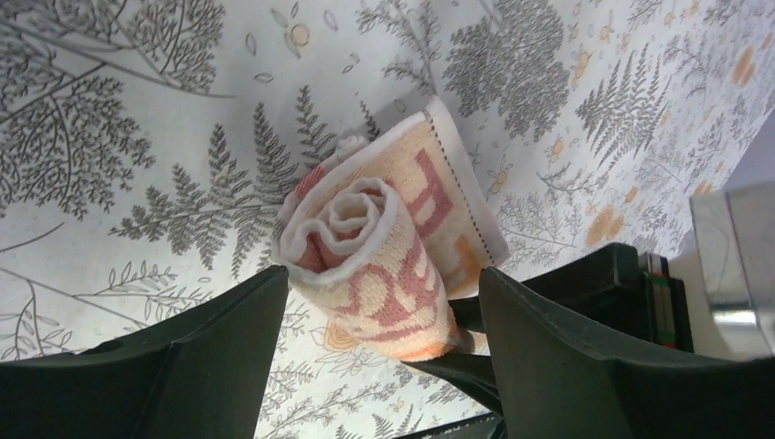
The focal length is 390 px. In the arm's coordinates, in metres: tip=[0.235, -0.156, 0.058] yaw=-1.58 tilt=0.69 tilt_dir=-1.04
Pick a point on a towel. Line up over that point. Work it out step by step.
Towel: at (388, 240)
Spot straight below the gripper: (375, 268)
Gap right in the image ≈ 0.008 m
Gap up in the image ≈ 0.008 m
Image right, in the arm's axes = (cos(yaw), sin(yaw)) = (cos(-1.58), sin(-1.58)) = (-0.009, -1.000)
Image up, in the arm's axes = (-sin(yaw), cos(yaw)) = (1.000, -0.009)
Move = gap right × image right + gap up × image up = 0.008 × (-0.009, -1.000) + 0.008 × (1.000, -0.009) = (0.008, -0.008) m
Goal = tip + move = (0.235, -0.156) + (0.008, -0.008) = (0.243, -0.164) m
Length of the move = √(0.008² + (-0.008)²) = 0.011 m
Lined up before moving (within 0.02 m)? 0.011 < 0.02, so yes
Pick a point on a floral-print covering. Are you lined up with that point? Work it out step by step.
Floral-print covering: at (181, 101)
Spot straight below the gripper: (375, 268)
Gap right in the image ≈ -0.046 m
Gap up in the image ≈ 0.060 m
Image right, in the arm's axes = (cos(yaw), sin(yaw)) = (cos(-1.58), sin(-1.58)) = (-0.009, -1.000)
Image up, in the arm's axes = (-sin(yaw), cos(yaw)) = (1.000, -0.009)
Move = gap right × image right + gap up × image up = -0.046 × (-0.009, -1.000) + 0.060 × (1.000, -0.009) = (0.060, 0.045) m
Goal = tip + move = (0.235, -0.156) + (0.060, 0.045) = (0.295, -0.111) m
Length of the move = √(0.060² + 0.045²) = 0.075 m
Lined up (within 0.02 m)? 0.075 ≥ 0.02, so no
